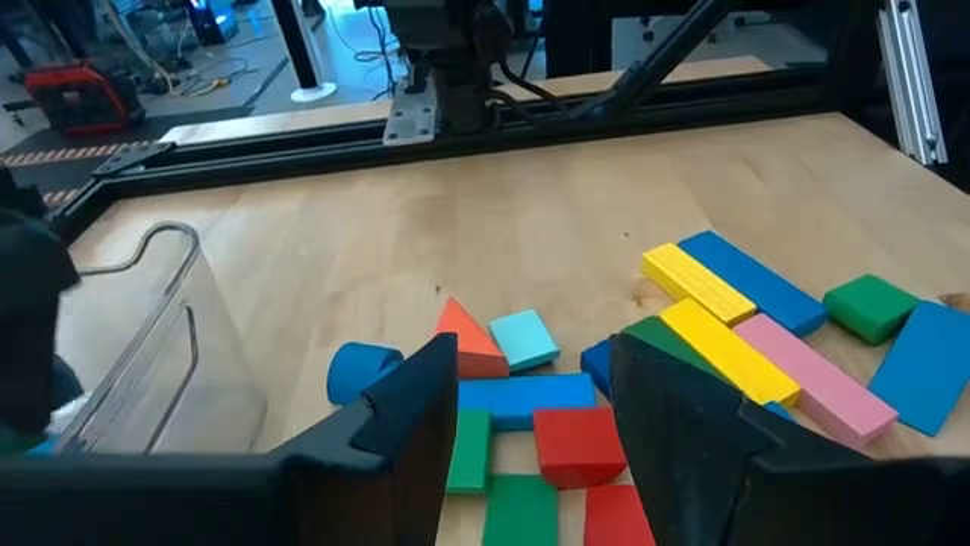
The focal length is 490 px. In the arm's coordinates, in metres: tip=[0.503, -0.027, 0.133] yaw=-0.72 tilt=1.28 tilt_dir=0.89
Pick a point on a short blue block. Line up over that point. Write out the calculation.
Short blue block: at (920, 376)
Spot straight below the gripper: below the image
Gap right in the image ~ 0.181 m
Gap up in the image ~ 0.080 m
Image right, in the arm's axes = (cos(yaw), sin(yaw)) = (cos(-0.72), sin(-0.72)) = (0.752, -0.659)
Image up, in the arm's axes = (-sin(yaw), cos(yaw)) = (0.659, 0.752)
Move = gap right * image right + gap up * image up = 0.181 * (0.752, -0.659) + 0.080 * (0.659, 0.752) = (0.189, -0.059) m
New position = tip + move = (0.503, -0.027) + (0.189, -0.059) = (0.692, -0.086) m
Distance to move = sqrt(0.189**2 + (-0.059)**2) = 0.198 m
Lined up already (within 0.02 m)? 0.198 >= 0.02, so no
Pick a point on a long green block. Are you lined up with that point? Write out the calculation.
Long green block: at (523, 498)
Spot straight below the gripper: below the image
Gap right in the image ~ -0.009 m
Gap up in the image ~ 0.036 m
Image right, in the arm's axes = (cos(yaw), sin(yaw)) = (cos(-0.72), sin(-0.72)) = (0.752, -0.659)
Image up, in the arm's axes = (-sin(yaw), cos(yaw)) = (0.659, 0.752)
Move = gap right * image right + gap up * image up = -0.009 * (0.752, -0.659) + 0.036 * (0.659, 0.752) = (0.017, 0.033) m
New position = tip + move = (0.503, -0.027) + (0.017, 0.033) = (0.520, 0.006) m
Distance to move = sqrt(0.017**2 + 0.033**2) = 0.037 m
Lined up (within 0.02 m)? 0.037 >= 0.02, so no
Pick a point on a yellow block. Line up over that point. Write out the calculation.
Yellow block: at (743, 364)
Spot straight below the gripper: below the image
Gap right in the image ~ 0.103 m
Gap up in the image ~ 0.092 m
Image right, in the arm's axes = (cos(yaw), sin(yaw)) = (cos(-0.72), sin(-0.72)) = (0.752, -0.659)
Image up, in the arm's axes = (-sin(yaw), cos(yaw)) = (0.659, 0.752)
Move = gap right * image right + gap up * image up = 0.103 * (0.752, -0.659) + 0.092 * (0.659, 0.752) = (0.138, 0.001) m
New position = tip + move = (0.503, -0.027) + (0.138, 0.001) = (0.641, -0.026) m
Distance to move = sqrt(0.138**2 + 0.001**2) = 0.138 m
Lined up already (within 0.02 m)? 0.138 >= 0.02, so no
